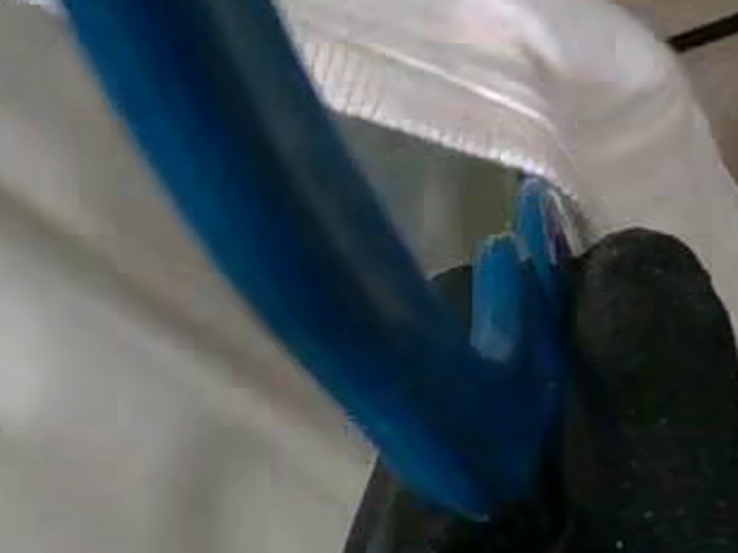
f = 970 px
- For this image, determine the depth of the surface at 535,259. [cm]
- It's roughly 8.4 cm from the lens.
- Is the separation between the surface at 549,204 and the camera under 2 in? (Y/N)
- N.
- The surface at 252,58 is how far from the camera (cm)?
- Looks like 5.5 cm.
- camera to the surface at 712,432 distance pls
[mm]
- The surface at 712,432 sits about 60 mm away.
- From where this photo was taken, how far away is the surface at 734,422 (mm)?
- Around 61 mm.
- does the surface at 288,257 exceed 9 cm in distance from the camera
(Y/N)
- N.
